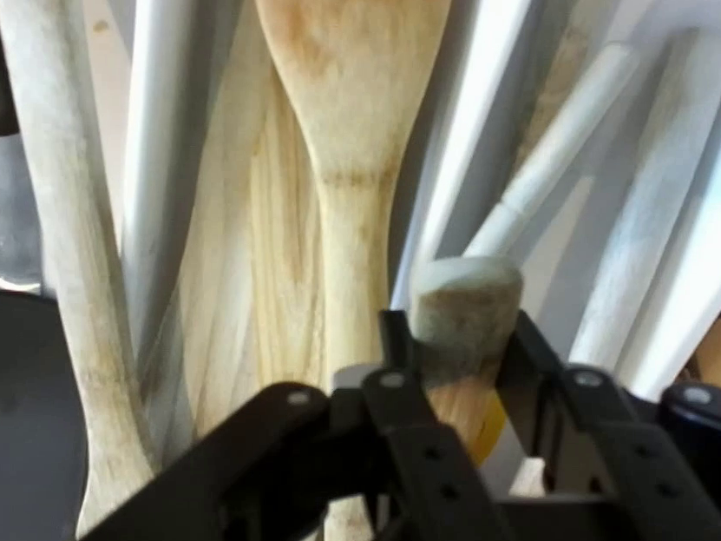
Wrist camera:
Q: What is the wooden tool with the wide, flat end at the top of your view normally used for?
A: Stirring or turning food while cooking
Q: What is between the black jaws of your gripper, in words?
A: The rounded end of a worn wooden handle is between the gripper's black jaws.
Q: Does the camera see the surface at (494,453) from a shorter distance than the surface at (589,117)?
A: No.
Q: How far does the camera sit from the surface at (386,42) in centimetres? Leave out the unit.
A: 18.4
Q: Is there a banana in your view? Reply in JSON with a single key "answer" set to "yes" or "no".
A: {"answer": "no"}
Q: Which is nearer in depth, the wooden utensils at (363,83) or the surface at (467,335)?
A: surface at (467,335)
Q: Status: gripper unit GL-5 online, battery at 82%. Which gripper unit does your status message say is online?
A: The gripper unit online is GL-5.
